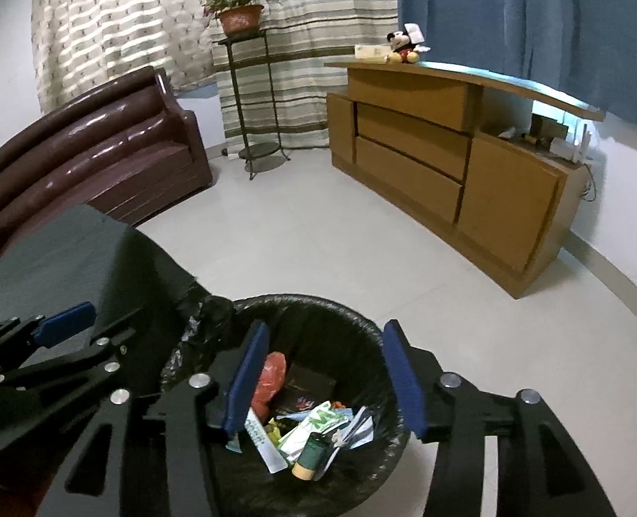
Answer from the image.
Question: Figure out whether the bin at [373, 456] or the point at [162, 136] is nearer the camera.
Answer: the bin at [373, 456]

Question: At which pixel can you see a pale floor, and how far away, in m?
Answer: [373, 246], 1.09 m

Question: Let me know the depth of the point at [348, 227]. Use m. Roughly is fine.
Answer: 1.20 m

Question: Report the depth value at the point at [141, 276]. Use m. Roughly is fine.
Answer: 0.27 m

